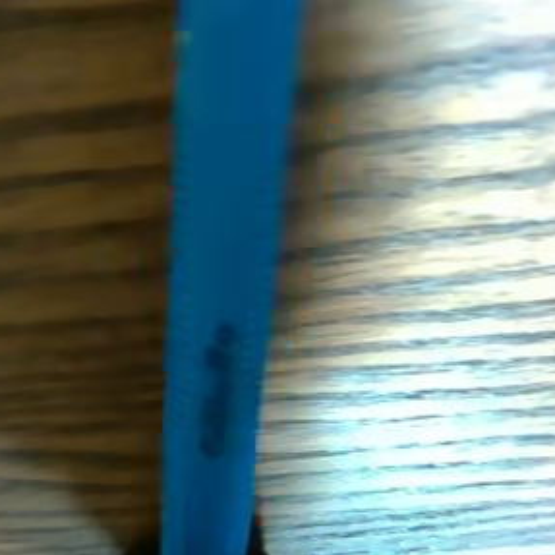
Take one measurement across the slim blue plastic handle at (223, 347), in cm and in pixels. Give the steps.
Real span: about 1.2 cm
Endpoints: (167, 345), (268, 349)
Span in pixels = sqrt((268 - 167)^2 + (349 - 345)^2) = 101 px
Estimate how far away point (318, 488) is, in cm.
9.0
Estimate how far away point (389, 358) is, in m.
0.080
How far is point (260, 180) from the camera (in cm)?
6.7
